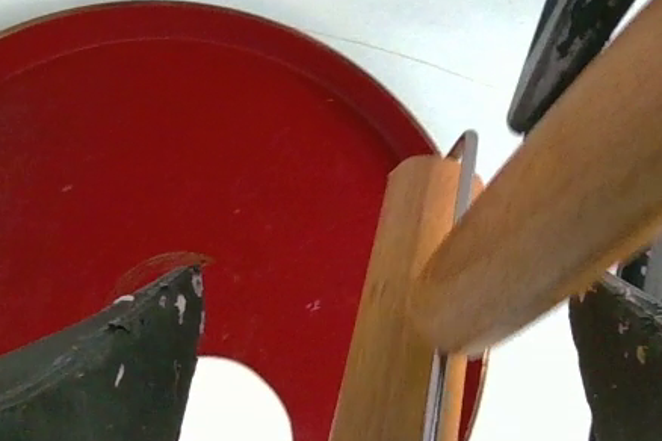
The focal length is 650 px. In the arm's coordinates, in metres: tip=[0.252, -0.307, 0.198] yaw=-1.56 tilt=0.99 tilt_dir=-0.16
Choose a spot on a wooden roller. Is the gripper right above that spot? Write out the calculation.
Wooden roller: at (656, 130)
Spot straight below the gripper: (384, 281)
Offset right in the picture ≈ 0.005 m
Offset up in the picture ≈ 0.017 m
Picture right, in the arm's axes = (cos(yaw), sin(yaw)) = (cos(-1.56), sin(-1.56)) = (0.011, -1.000)
Picture up, in the arm's axes = (-sin(yaw), cos(yaw)) = (1.000, 0.011)
Move = offset right × picture right + offset up × picture up = 0.005 × (0.011, -1.000) + 0.017 × (1.000, 0.011) = (0.017, -0.005) m
Goal = tip + move = (0.252, -0.307) + (0.017, -0.005) = (0.269, -0.312) m
Distance to move = √(0.017² + (-0.005)²) = 0.018 m
Lined up (within 0.02 m)? 0.018 < 0.02, so yes
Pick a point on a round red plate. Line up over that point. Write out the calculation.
Round red plate: at (148, 133)
Spot straight below the gripper: (384, 281)
Offset right in the picture ≈ -0.072 m
Offset up in the picture ≈ 0.068 m
Picture right, in the arm's axes = (cos(yaw), sin(yaw)) = (cos(-1.56), sin(-1.56)) = (0.011, -1.000)
Picture up, in the arm's axes = (-sin(yaw), cos(yaw)) = (1.000, 0.011)
Move = offset right × picture right + offset up × picture up = -0.072 × (0.011, -1.000) + 0.068 × (1.000, 0.011) = (0.067, 0.073) m
Goal = tip + move = (0.252, -0.307) + (0.067, 0.073) = (0.319, -0.234) m
Distance to move = √(0.067² + 0.073²) = 0.099 m
Lined up before the move (within 0.02 m)? 0.099 ≥ 0.02, so no
